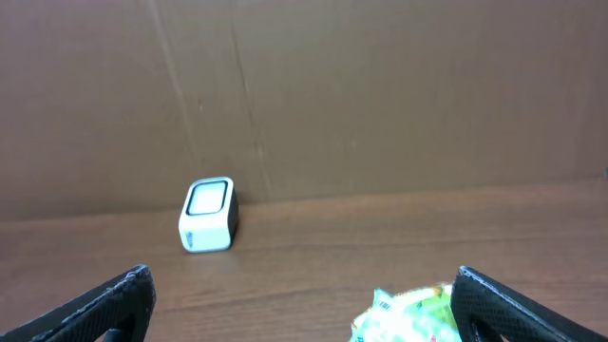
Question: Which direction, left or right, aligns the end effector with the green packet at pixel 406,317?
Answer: Going by the photo, right.

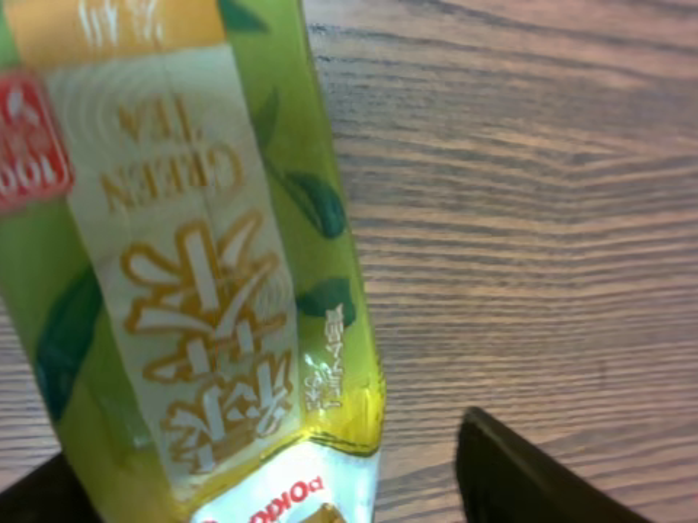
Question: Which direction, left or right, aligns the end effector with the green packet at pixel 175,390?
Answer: Going by the photo, left.

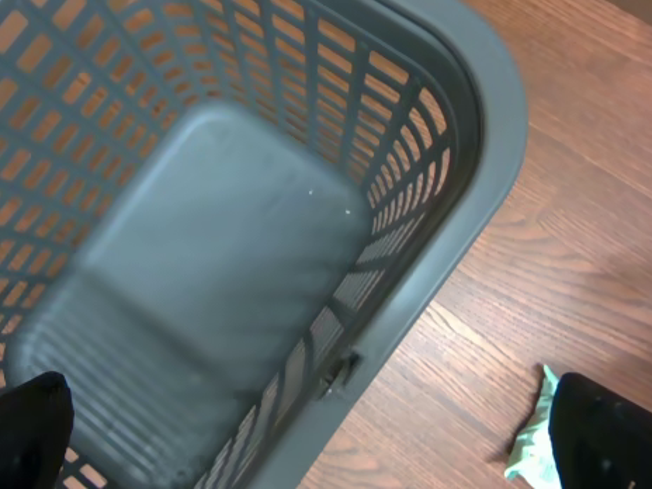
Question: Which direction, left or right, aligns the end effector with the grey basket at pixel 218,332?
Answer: Going by the photo, left.

